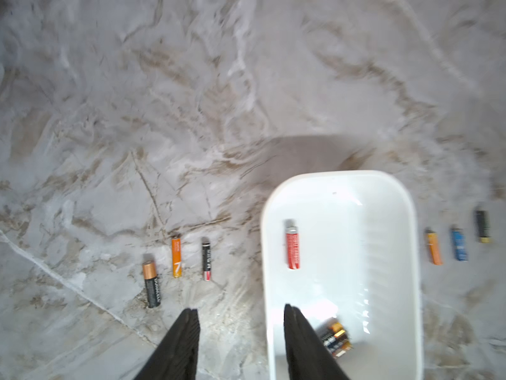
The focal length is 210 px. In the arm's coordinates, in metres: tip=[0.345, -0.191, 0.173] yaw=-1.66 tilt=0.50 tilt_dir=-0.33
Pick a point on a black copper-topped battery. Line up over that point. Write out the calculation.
Black copper-topped battery: at (151, 285)
Spot straight below the gripper: (225, 244)
Error right in the picture: about -0.084 m
Error up in the picture: about -0.039 m
Picture right, in the arm's axes = (cos(yaw), sin(yaw)) = (cos(-1.66), sin(-1.66)) = (-0.089, -0.996)
Picture up, in the arm's axes = (-sin(yaw), cos(yaw)) = (0.996, -0.089)
Move = error right * picture right + error up * picture up = -0.084 * (-0.089, -0.996) + (-0.039) * (0.996, -0.089) = (-0.031, 0.087) m
New position = tip + move = (0.345, -0.191) + (-0.031, 0.087) = (0.314, -0.104) m
Length of the move = sqrt((-0.031)^2 + 0.087^2) = 0.092 m
Lined up before the move (within 0.02 m)? 0.092 >= 0.02, so no
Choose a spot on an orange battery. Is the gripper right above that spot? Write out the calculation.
Orange battery: at (175, 257)
Spot straight below the gripper: (225, 244)
Error right in the picture: about -0.057 m
Error up in the picture: about -0.011 m
Picture right, in the arm's axes = (cos(yaw), sin(yaw)) = (cos(-1.66), sin(-1.66)) = (-0.089, -0.996)
Picture up, in the arm's axes = (-sin(yaw), cos(yaw)) = (0.996, -0.089)
Move = error right * picture right + error up * picture up = -0.057 * (-0.089, -0.996) + (-0.011) * (0.996, -0.089) = (-0.006, 0.058) m
New position = tip + move = (0.345, -0.191) + (-0.006, 0.058) = (0.339, -0.133) m
Length of the move = sqrt((-0.006)^2 + 0.058^2) = 0.058 m
Lined up (within 0.02 m)? 0.058 >= 0.02, so no
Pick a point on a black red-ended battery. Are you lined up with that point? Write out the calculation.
Black red-ended battery: at (206, 261)
Spot straight below the gripper: (225, 244)
Error right in the picture: about -0.023 m
Error up in the picture: about -0.018 m
Picture right, in the arm's axes = (cos(yaw), sin(yaw)) = (cos(-1.66), sin(-1.66)) = (-0.089, -0.996)
Picture up, in the arm's axes = (-sin(yaw), cos(yaw)) = (0.996, -0.089)
Move = error right * picture right + error up * picture up = -0.023 * (-0.089, -0.996) + (-0.018) * (0.996, -0.089) = (-0.016, 0.025) m
New position = tip + move = (0.345, -0.191) + (-0.016, 0.025) = (0.329, -0.166) m
Length of the move = sqrt((-0.016)^2 + 0.025^2) = 0.030 m
Lined up (within 0.02 m)? 0.030 >= 0.02, so no
